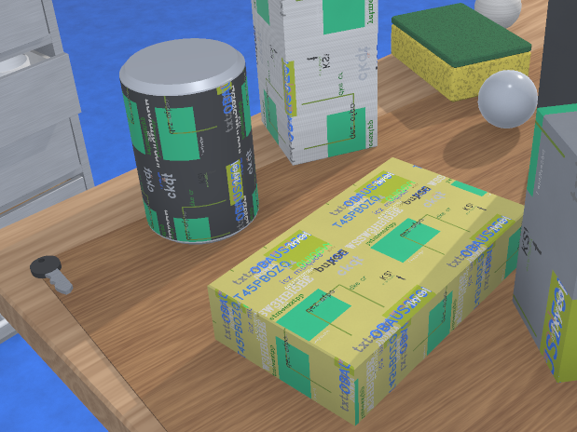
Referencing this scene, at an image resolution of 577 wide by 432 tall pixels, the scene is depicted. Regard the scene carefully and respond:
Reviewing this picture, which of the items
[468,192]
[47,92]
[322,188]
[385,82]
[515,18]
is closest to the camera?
[468,192]

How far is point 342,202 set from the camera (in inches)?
18.37

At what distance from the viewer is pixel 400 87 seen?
677 millimetres

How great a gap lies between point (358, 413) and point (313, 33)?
10.29 inches

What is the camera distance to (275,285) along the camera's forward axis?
40.8 cm

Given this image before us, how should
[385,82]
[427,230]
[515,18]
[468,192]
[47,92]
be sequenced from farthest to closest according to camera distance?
[47,92] → [515,18] → [385,82] → [468,192] → [427,230]

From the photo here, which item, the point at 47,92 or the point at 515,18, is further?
the point at 47,92

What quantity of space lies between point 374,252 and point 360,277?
0.022m

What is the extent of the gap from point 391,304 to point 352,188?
0.107 meters

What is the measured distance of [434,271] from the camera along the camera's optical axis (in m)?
0.410

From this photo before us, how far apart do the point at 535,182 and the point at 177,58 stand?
0.712 feet

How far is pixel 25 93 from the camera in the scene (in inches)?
53.76

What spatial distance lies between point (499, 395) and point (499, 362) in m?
0.022

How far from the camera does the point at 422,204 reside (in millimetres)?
460

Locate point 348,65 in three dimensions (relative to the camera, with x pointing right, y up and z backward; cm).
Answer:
(4.1, 10.3, -55.0)

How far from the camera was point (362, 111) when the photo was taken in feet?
1.880

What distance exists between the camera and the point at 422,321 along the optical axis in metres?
0.395

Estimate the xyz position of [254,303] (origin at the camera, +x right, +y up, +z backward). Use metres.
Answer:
(-0.017, -0.043, -0.398)

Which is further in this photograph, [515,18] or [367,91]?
[515,18]

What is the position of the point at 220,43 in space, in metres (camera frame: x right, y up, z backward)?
(-0.041, 0.105, -0.489)

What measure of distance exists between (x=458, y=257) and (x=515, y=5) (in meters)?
0.403

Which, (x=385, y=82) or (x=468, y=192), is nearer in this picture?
(x=468, y=192)

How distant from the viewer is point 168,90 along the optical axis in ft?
1.456
